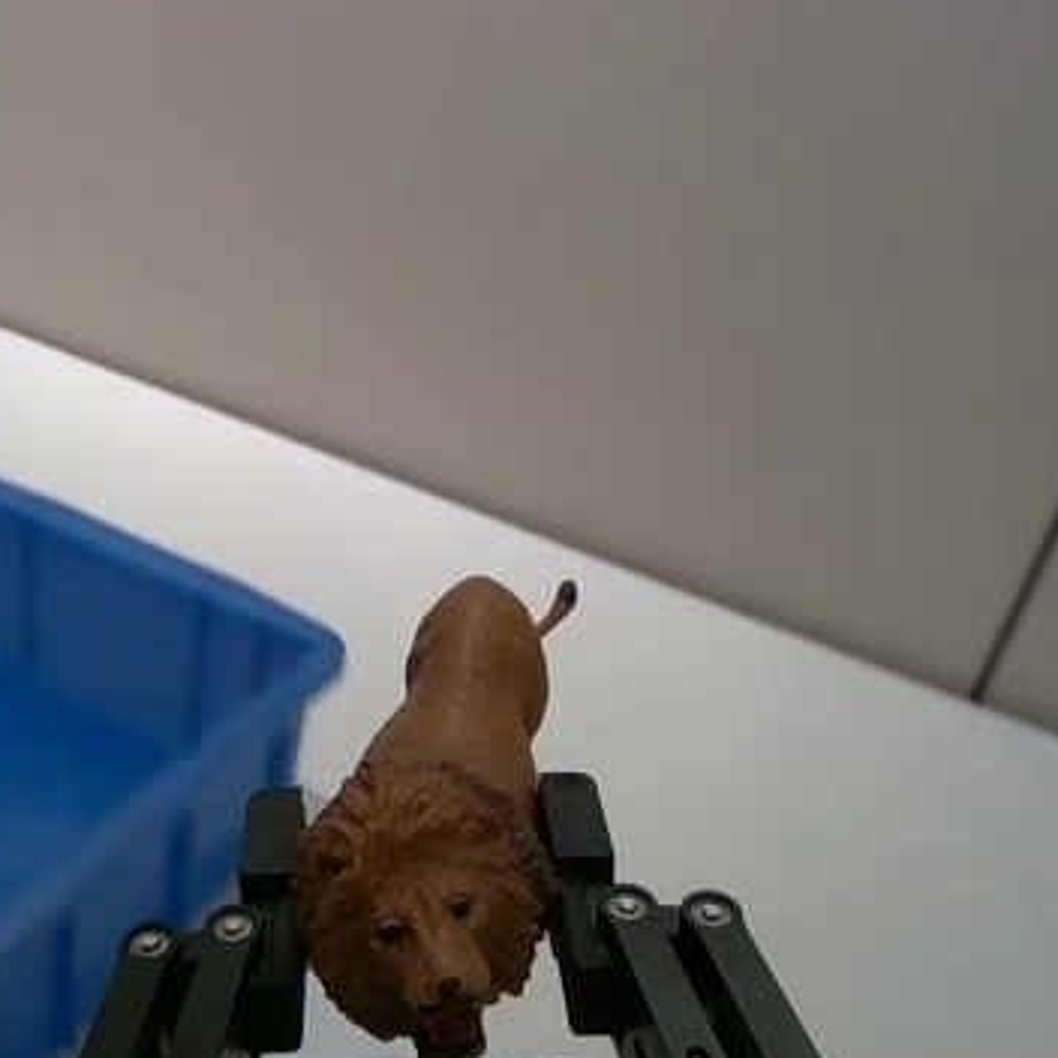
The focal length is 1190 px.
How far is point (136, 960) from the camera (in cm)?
14.0
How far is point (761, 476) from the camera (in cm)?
53.1
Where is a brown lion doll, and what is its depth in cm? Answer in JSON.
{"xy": [431, 852], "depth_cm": 14.6}
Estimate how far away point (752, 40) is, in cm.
47.0
